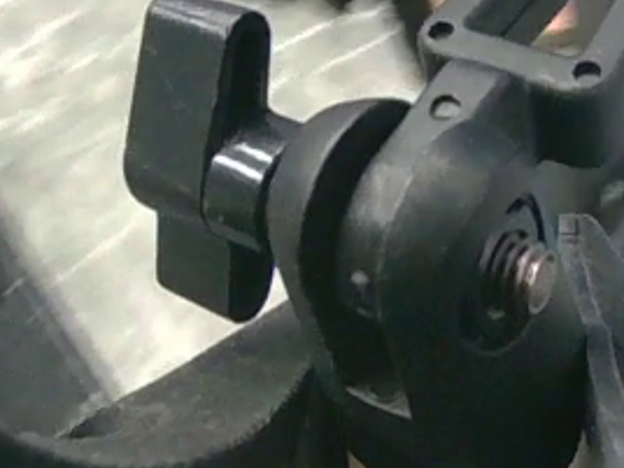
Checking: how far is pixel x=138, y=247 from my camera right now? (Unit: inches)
22.8 in, roughly.
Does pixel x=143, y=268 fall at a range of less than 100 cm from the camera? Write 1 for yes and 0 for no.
1
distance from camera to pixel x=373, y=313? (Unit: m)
0.084 m from the camera.
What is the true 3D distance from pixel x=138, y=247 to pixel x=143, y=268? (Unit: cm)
That's roughly 1.4 cm.
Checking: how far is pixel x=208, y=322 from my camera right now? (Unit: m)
Around 0.542 m.
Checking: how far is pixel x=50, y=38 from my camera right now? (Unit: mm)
680 mm.
